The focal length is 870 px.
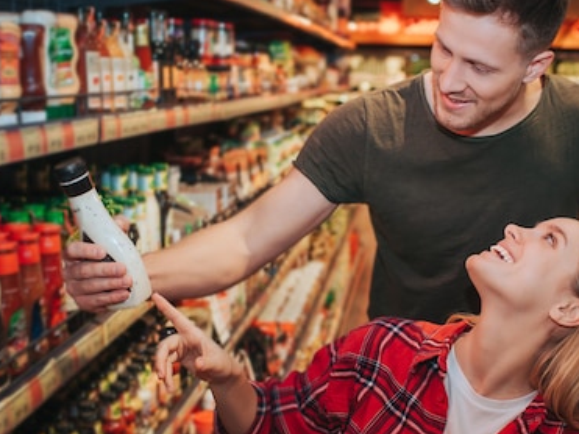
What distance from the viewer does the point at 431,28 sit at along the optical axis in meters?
13.6

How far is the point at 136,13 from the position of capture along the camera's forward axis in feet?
10.7

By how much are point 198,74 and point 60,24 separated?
1176 millimetres

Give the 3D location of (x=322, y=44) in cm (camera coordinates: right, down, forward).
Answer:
(31, -163, 826)

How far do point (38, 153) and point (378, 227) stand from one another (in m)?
0.85

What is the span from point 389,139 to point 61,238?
0.83 meters

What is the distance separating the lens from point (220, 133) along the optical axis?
4.90m

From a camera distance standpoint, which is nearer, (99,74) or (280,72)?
(99,74)

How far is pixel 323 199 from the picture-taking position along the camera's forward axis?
6.77 ft

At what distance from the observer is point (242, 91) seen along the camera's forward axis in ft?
12.9

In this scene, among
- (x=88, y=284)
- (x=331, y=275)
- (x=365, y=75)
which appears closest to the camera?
(x=88, y=284)

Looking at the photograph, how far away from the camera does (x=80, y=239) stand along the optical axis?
155 centimetres

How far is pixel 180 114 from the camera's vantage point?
2.68 meters

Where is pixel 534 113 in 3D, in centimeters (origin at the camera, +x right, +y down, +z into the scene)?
(56, -24, 198)

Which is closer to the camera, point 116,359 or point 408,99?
point 408,99

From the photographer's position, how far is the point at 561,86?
2040mm

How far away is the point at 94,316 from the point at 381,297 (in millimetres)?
718

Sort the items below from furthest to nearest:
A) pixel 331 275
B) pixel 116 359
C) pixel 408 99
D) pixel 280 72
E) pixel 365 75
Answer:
pixel 365 75
pixel 331 275
pixel 280 72
pixel 116 359
pixel 408 99

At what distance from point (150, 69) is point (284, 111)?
12.5ft

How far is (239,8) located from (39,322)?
8.15 feet

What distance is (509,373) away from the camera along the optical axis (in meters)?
1.58

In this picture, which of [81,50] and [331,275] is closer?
[81,50]

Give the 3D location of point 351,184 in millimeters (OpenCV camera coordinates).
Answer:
(148, -76, 2062)
